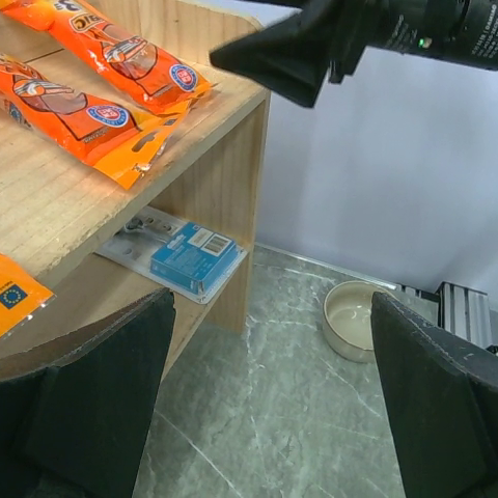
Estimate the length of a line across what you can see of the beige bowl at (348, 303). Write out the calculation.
Physical span ≈ 14.0 cm
Opposite edges: (342, 356), (362, 281)
Span in pixels = √((362 - 342)² + (356 - 281)²) = 78 px
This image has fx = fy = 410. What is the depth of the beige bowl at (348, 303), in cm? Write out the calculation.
Distance = focal length × physical span / span in pixels = 410 × 14.0 / 78 = 73.6 cm
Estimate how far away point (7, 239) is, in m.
0.206
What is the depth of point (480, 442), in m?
0.065
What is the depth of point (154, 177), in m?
0.263
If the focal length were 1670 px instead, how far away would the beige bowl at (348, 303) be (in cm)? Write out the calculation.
Distance = focal length × physical span / span in pixels = 1670 × 14.0 / 78 = 299.7 cm
